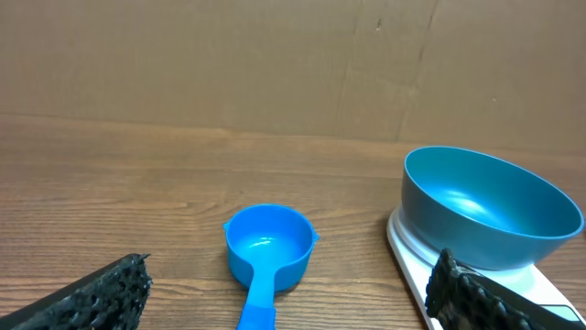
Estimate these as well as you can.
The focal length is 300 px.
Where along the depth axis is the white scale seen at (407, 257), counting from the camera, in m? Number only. 0.317
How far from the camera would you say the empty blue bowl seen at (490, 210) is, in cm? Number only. 36.9
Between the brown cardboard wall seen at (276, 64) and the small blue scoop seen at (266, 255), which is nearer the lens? small blue scoop
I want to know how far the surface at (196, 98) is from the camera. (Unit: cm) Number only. 56.9
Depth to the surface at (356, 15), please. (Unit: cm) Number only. 53.0
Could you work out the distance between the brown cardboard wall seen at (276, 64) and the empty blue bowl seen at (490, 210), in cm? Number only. 41.5
